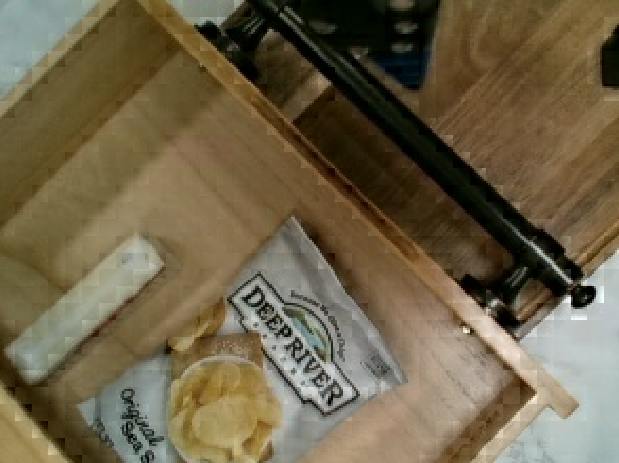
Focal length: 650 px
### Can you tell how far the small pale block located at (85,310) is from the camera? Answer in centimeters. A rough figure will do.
About 42 cm

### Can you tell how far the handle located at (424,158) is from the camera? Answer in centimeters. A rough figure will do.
About 39 cm

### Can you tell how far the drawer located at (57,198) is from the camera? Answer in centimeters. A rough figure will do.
About 46 cm

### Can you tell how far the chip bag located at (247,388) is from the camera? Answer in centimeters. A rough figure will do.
About 40 cm

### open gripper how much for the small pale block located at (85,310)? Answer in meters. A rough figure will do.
About 0.03 m

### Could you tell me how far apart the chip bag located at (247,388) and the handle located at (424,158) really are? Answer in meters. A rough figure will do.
About 0.18 m

